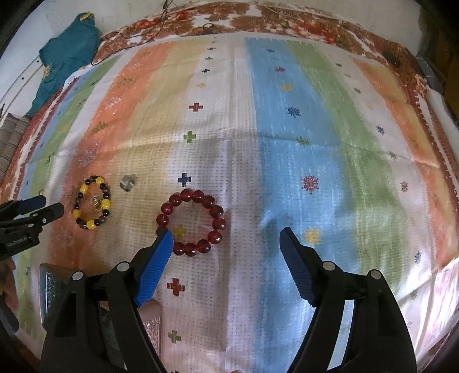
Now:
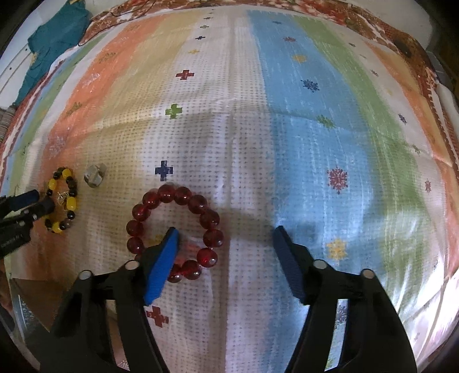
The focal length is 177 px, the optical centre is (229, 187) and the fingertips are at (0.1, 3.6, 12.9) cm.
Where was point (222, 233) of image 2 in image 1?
[225, 221]
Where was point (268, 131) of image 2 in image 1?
[257, 151]
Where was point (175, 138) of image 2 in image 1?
[192, 157]
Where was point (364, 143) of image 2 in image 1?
[336, 155]
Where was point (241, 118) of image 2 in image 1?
[238, 142]
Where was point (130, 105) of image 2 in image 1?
[154, 130]
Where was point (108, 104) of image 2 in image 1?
[133, 126]
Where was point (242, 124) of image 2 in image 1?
[239, 147]
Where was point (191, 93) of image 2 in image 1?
[201, 123]
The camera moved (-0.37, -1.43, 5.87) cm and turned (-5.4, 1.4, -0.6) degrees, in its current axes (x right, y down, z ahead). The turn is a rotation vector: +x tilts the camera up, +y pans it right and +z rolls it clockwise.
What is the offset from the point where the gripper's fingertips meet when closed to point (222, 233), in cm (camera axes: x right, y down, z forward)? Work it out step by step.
Same point in image 1: (225, 221)
Lens distortion: small
With the camera's turn undone = (225, 221) rotated by (5.4, -1.4, 0.6) degrees = (220, 204)
Parallax in y = 204 - 233 = -29 px
Pixels from centre = 204 - 187 = 17 px
Depth = (focal length * move down - pixels from centre * move ahead) / parallax = (177 * (-1.43) - 17 * 5.87) / (-29) = (-253.11 - 99.79) / (-29) = -352.9 / (-29) = 12.2 cm
Right of the camera = (x - centre x) * depth / focal length = (222 - 229) * 12.2 / 177 = -0.5 cm
Down from the camera = (y - centre y) * depth / focal length = (233 - 187) * 12.2 / 177 = 3.2 cm
From the fingertips = (right, down, depth) - fingertips = (-0.5, 3.2, 12.2) - (0.1, 3.6, 12.9) = (-0.6, -0.4, -0.7) cm
Between the fingers? yes
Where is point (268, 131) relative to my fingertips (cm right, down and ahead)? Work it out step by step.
Same point in image 1: (257, 151)
Lens distortion: too large to triangulate
Estimated depth ≈ 13.9 cm
Right of the camera ≈ 3.2 cm
Down from the camera ≈ -4.7 cm
From the fingertips = (right, down, depth) - fingertips = (3.2, -4.7, 13.9) - (0.1, 3.6, 12.9) = (3.1, -8.3, 1.0) cm
Between the fingers? no
